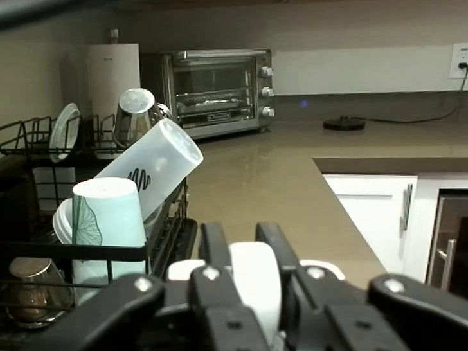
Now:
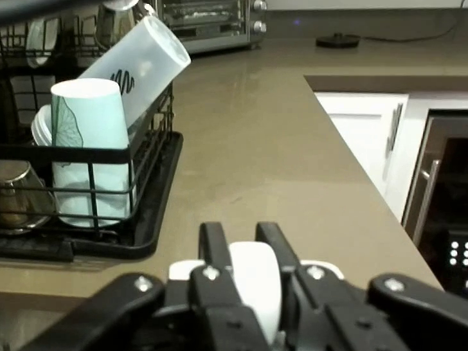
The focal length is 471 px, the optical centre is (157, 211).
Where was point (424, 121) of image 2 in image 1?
[436, 201]
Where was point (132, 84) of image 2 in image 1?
[148, 181]
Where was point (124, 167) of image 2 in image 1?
[141, 263]
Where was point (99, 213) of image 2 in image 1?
hidden
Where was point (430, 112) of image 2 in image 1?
[441, 192]
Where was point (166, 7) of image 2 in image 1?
[179, 96]
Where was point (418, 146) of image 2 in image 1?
[432, 226]
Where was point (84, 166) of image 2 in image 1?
[103, 262]
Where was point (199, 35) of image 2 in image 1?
[211, 121]
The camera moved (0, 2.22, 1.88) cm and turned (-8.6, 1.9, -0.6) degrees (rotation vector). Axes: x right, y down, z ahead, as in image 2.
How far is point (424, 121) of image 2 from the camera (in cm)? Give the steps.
In image 1: (436, 201)
Lens distortion: small
Corrected for the turn = (436, 201) rotated by (8.6, -1.9, 0.6) degrees = (419, 133)
Disparity in y = 133 - 121 = 12 px
Pixels from centre = 133 - 211 = -78 px
Depth = (focal length * move down - pixels from centre * move ahead) / disparity = (471 * 2.22 - (-78) * 1.88) / 12 = (1045.62 - (-146.64)) / 12 = 1192.26 / 12 = 99.4 cm
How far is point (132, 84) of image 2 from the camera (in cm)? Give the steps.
In image 1: (148, 181)
Lens distortion: small
Corrected for the turn = (148, 181) rotated by (8.6, -1.9, 0.6) degrees = (133, 109)
Disparity in y = 109 - 84 = 25 px
Pixels from centre = 109 - 211 = -102 px
Depth = (focal length * move down - pixels from centre * move ahead) / disparity = (471 * 2.22 - (-102) * 1.88) / 25 = (1045.62 - (-191.76)) / 25 = 1237.38 / 25 = 49.5 cm
